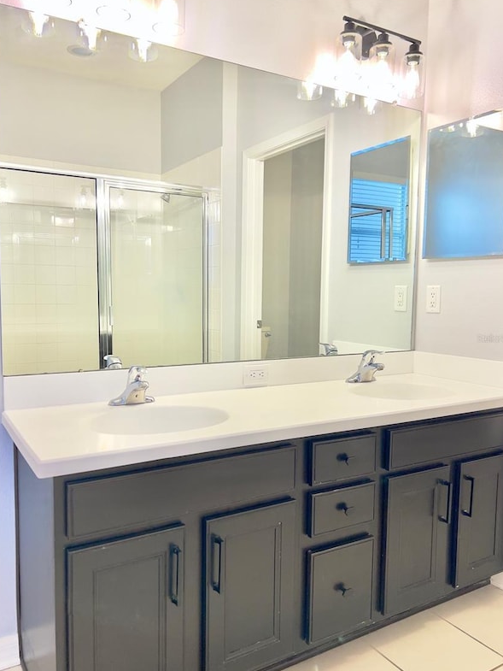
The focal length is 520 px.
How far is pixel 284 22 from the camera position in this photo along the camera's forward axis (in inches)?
77.8

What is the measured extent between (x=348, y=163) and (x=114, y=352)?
1.29 metres

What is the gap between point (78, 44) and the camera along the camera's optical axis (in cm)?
161

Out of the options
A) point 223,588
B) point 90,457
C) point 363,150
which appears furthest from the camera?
point 363,150

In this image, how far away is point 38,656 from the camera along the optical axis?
1.40 m

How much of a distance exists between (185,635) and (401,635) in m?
0.89

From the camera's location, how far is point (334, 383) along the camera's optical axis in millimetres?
2160

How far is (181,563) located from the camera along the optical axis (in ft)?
4.34

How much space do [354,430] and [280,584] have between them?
0.49 m

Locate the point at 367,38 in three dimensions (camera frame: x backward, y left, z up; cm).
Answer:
(-215, -48, 121)

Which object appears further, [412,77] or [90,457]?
[412,77]

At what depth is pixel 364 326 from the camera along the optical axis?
235 cm

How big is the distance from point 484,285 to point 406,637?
4.45ft

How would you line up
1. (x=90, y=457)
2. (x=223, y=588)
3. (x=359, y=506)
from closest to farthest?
(x=90, y=457)
(x=223, y=588)
(x=359, y=506)

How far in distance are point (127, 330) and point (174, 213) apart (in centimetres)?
44

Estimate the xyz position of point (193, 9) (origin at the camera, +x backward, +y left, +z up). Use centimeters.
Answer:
(-179, 20, 111)

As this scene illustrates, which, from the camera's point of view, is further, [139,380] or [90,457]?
[139,380]

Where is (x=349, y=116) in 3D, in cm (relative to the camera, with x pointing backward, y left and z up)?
(-221, -41, 92)

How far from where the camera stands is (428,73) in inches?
92.9

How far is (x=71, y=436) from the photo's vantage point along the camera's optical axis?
1298 millimetres

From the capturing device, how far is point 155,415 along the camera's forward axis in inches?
65.1

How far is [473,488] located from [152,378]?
4.01ft
